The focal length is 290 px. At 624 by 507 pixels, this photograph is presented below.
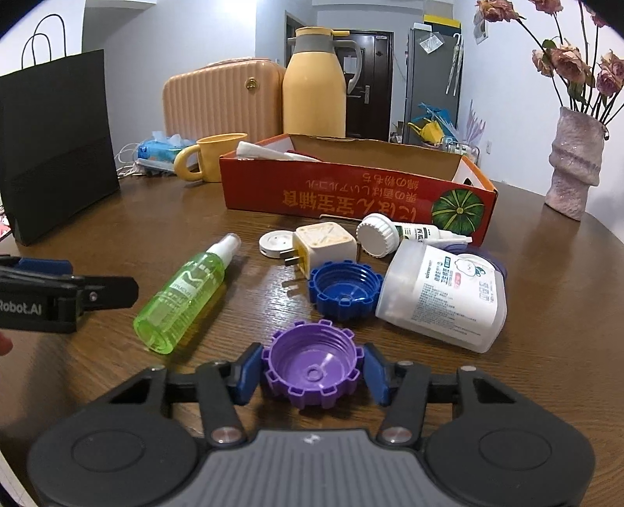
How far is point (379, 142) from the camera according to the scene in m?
0.461

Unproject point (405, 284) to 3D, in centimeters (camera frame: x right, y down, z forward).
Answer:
(5.6, 0.2, 17.1)

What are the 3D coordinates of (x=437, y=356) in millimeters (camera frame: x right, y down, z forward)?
(82, 49, 175)

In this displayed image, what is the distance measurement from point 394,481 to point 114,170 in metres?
0.676

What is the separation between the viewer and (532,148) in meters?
0.936

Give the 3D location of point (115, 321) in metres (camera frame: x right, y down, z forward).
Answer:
(-0.161, 0.032, 0.195)

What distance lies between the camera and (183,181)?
0.499m

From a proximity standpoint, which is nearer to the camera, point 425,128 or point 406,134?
point 425,128

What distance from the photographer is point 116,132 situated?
289.6 cm

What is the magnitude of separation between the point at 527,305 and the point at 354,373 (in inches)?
7.78

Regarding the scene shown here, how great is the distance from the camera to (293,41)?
0.467 metres

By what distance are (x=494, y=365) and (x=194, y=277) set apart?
21.8cm

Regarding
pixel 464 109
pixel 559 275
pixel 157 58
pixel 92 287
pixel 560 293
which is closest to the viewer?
pixel 92 287

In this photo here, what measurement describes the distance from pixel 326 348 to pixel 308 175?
21.7 cm

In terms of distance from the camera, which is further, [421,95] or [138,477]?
[421,95]

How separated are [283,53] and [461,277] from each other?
3.722m

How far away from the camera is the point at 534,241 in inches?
12.73

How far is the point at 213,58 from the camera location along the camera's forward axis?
2.188m

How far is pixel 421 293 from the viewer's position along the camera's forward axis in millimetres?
167

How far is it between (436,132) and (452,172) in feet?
7.606

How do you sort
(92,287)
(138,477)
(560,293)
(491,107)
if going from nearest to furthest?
1. (138,477)
2. (92,287)
3. (560,293)
4. (491,107)

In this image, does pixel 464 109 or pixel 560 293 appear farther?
pixel 464 109

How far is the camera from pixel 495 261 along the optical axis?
0.244m
